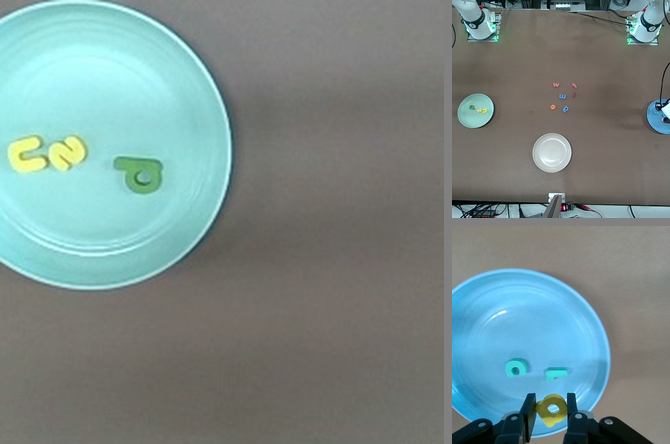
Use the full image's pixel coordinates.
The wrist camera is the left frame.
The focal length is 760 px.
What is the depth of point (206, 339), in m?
0.569
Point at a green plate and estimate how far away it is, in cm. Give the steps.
Location: (75, 73)
Opposite edges: (84, 0), (84, 288)
Size in the image = 288 - 0 = 288 px
Physical size ≈ 19.8 cm
Distance from the camera = focal length · physical size / size in the image = 760 · 19.8 / 288 = 52.2 cm
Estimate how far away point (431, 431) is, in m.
0.586
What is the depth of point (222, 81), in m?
0.519
